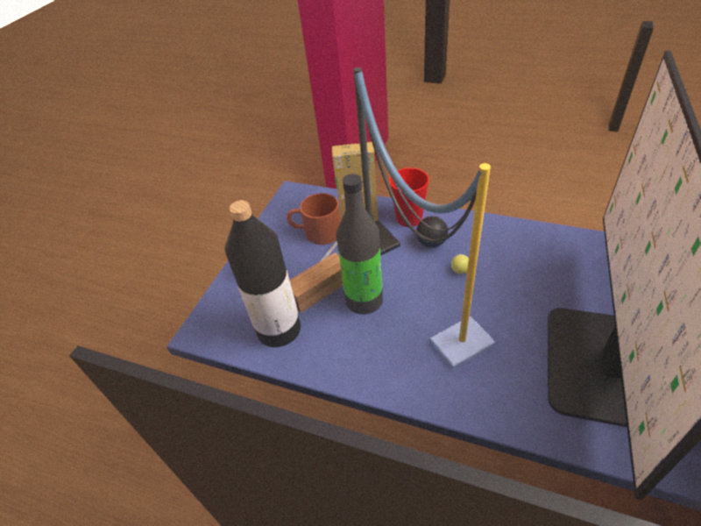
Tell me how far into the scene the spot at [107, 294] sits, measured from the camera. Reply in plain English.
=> The z-distance from the camera to the spot at [107, 294] is 2.13 m.
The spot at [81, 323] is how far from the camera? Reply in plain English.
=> Along the camera's viewing axis, the spot at [81, 323] is 2.03 m out.
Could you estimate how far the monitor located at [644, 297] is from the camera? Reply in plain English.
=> From the lens, the monitor located at [644, 297] is about 0.67 m away.
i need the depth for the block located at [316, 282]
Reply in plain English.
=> From the viewpoint of this photo, the block located at [316, 282] is 0.98 m away.
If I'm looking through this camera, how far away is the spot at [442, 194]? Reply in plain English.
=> From where the picture was taken, the spot at [442, 194] is about 2.40 m away.
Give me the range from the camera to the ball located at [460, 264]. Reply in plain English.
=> The ball located at [460, 264] has a depth from the camera of 1.00 m.
